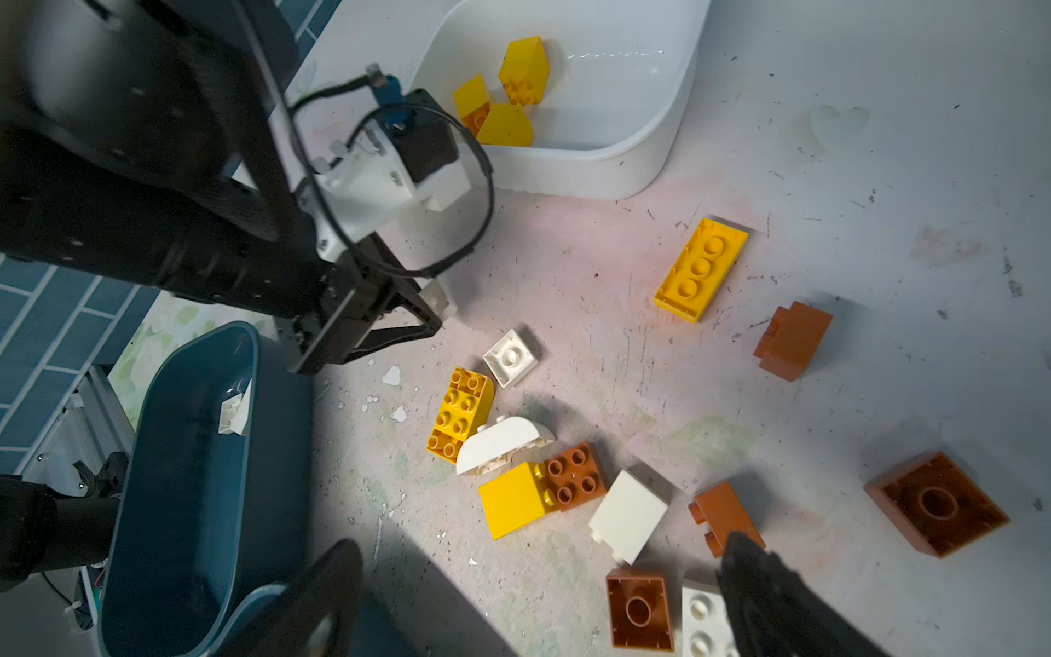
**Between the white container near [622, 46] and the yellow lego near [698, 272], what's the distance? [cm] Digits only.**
21.9

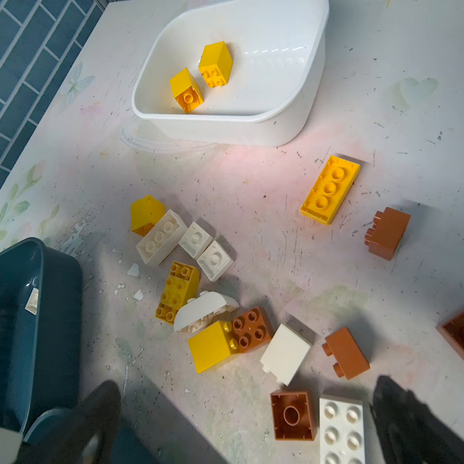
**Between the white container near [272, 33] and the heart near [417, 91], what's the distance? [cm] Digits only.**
19.0

